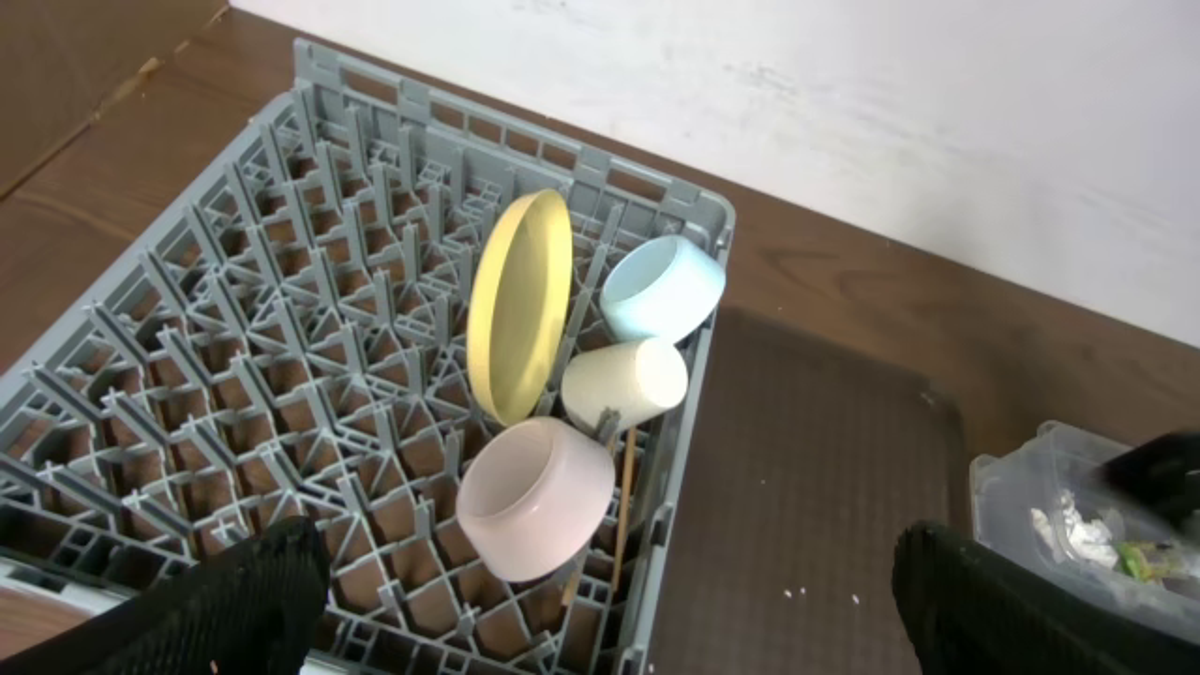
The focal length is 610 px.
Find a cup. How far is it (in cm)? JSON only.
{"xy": [535, 494], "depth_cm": 39.5}
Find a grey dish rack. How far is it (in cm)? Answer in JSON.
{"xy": [239, 394], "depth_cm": 50.1}
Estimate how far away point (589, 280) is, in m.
0.621
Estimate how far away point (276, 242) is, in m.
0.577
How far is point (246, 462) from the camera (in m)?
0.474
